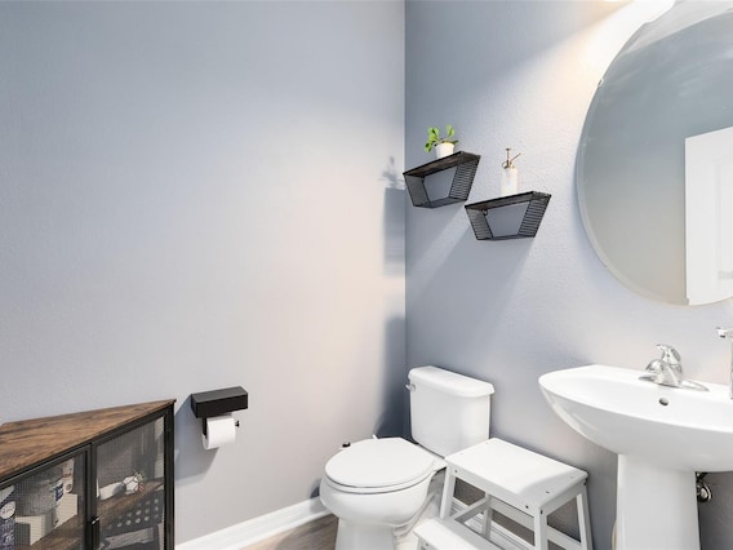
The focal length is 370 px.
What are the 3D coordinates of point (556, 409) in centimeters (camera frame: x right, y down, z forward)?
(53, 38, 108)

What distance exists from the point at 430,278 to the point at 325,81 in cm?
112

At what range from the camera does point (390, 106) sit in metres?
2.10

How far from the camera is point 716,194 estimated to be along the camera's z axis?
1.10 meters

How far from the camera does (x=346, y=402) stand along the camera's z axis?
193cm

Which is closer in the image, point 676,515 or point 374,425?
point 676,515

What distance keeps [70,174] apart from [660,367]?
199cm

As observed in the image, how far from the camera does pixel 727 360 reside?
3.47ft

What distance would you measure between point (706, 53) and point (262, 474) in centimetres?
218

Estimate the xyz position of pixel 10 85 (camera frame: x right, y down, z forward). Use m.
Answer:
(-1.17, -0.62, 1.19)

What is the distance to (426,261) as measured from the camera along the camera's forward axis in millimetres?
1995

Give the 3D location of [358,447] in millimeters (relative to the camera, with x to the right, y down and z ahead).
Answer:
(-39, 736, 1600)

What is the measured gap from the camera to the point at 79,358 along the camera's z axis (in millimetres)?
1298

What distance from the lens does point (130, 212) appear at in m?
1.40

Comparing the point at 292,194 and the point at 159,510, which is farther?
the point at 292,194

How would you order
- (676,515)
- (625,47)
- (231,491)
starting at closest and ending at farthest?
1. (676,515)
2. (625,47)
3. (231,491)

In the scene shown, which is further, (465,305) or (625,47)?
(465,305)

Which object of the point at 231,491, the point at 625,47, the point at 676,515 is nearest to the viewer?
the point at 676,515

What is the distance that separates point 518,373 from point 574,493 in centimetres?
44

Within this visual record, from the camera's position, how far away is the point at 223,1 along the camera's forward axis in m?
1.58

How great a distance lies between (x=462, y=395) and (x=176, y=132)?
5.24 ft

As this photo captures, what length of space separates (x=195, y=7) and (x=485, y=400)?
6.70 ft

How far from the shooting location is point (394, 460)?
148cm
